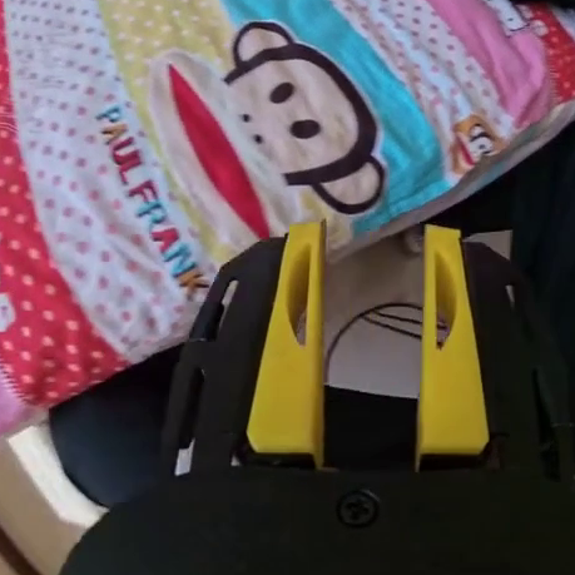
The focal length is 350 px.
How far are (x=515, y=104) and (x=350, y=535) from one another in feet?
1.45

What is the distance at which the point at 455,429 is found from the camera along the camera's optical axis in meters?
0.06

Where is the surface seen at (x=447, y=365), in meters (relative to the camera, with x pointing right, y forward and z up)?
(0.035, 0.074, -0.018)

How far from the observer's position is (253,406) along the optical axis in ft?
0.25

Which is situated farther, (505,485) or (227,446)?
(227,446)

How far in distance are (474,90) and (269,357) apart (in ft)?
1.27

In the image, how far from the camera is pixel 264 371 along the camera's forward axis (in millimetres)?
81

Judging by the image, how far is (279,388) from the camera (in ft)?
0.25

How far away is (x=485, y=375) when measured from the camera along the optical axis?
0.07 meters

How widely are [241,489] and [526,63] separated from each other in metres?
0.49

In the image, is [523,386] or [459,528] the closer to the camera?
[459,528]

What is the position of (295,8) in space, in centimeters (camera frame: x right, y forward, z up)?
(-0.8, 30.3, 29.2)

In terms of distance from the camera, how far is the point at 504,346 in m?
0.07

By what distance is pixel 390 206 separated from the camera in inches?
13.33

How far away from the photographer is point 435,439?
0.06 m

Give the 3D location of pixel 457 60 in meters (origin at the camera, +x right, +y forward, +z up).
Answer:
(0.181, 0.308, 0.253)

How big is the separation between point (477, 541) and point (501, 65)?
0.46 metres

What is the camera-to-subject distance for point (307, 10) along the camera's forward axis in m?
0.30
